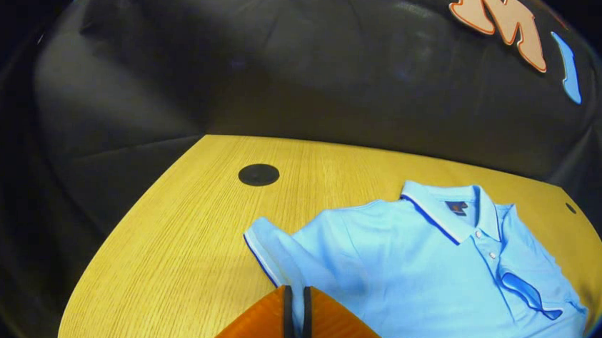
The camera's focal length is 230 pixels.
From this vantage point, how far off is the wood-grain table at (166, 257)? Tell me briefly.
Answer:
That's 16.3 cm.
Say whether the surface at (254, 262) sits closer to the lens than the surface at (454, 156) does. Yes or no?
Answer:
yes
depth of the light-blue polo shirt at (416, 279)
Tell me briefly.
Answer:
16.5 cm.
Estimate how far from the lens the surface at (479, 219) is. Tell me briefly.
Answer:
Looks like 23.0 cm.
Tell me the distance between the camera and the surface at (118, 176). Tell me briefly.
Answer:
It's roughly 35.9 cm from the lens.
